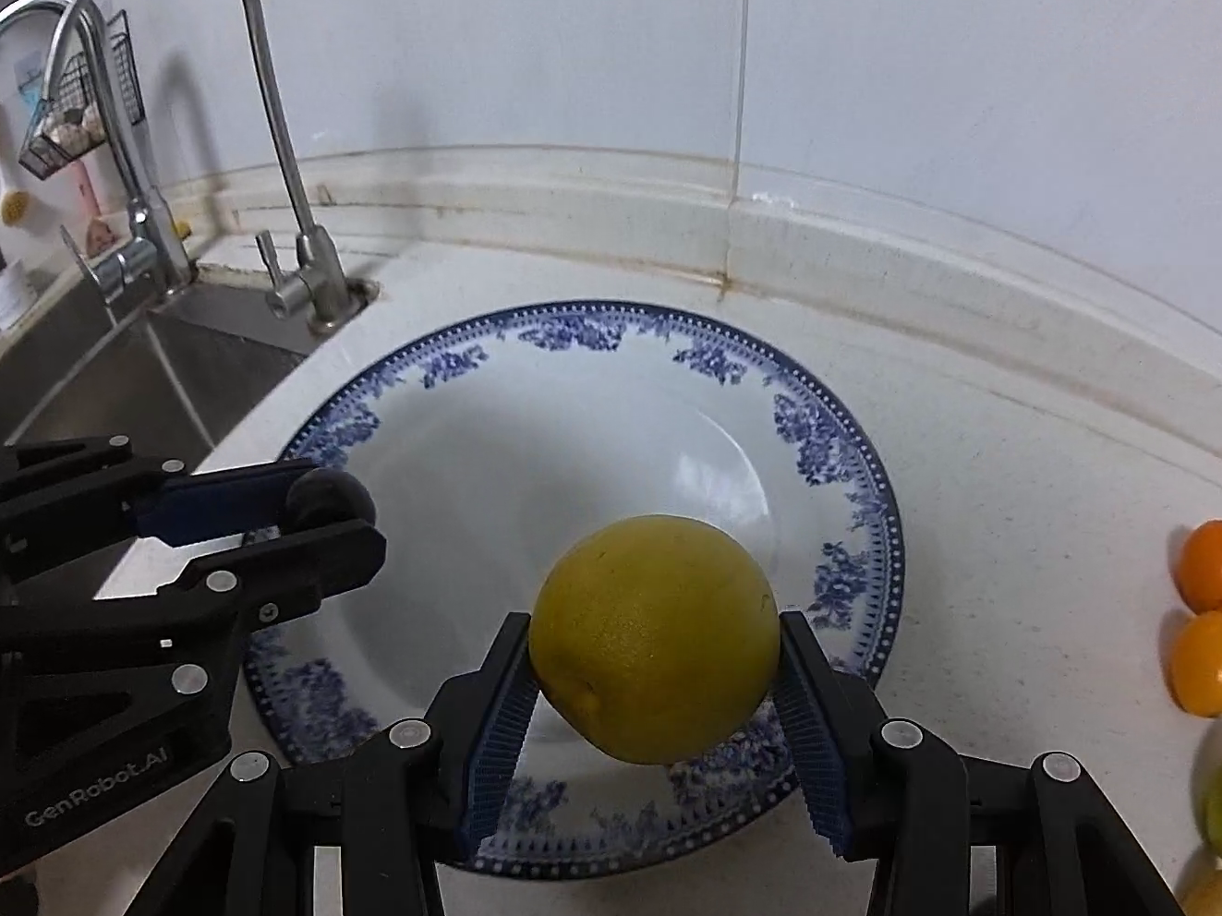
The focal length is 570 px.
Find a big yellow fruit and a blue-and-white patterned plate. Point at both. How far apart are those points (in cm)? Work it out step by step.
Big yellow fruit: at (653, 634), depth ~ 9.3 cm
Blue-and-white patterned plate: at (519, 430), depth ~ 20.5 cm
Difference in the image plane ~ 6.5 cm
Depth difference = 20.5 - 9.3 = 11.2 cm
Distance = sqrt(difference in the image plane**2 + depth difference**2) = sqrt(6.5**2 + 11.2**2) = 12.9 cm
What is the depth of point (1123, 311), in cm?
20.3
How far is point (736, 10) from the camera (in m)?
0.189
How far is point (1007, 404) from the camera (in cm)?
22.6
